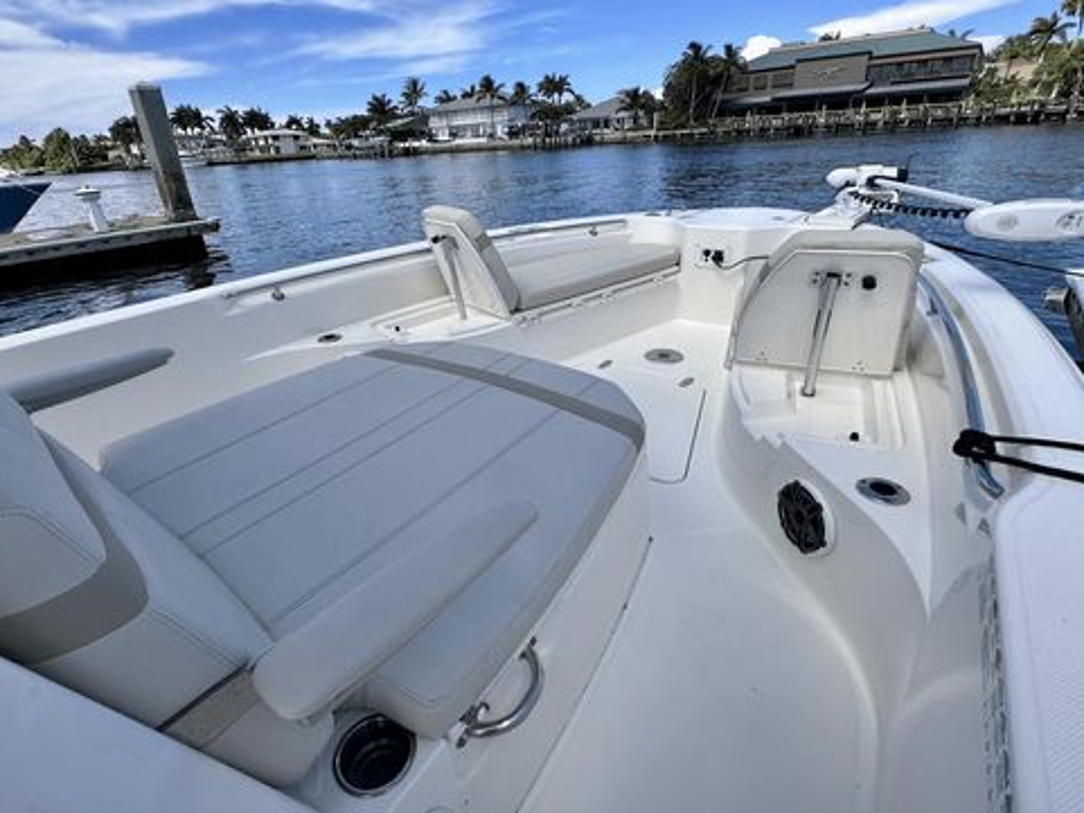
(1) Of the two, the gray vinyl cushion located at (395,494) and the cup holder located at (372,755), which one is farther back?
Solution: gray vinyl cushion
(2) Estimate the gray vinyl cushion located at (395,494)'s real width, not how big it looks in the image. (in centimeters)
Solution: 82.0
(3) What is the distance between the camera and the seat backrest located at (32,546) in centimeters?
Solution: 57.6
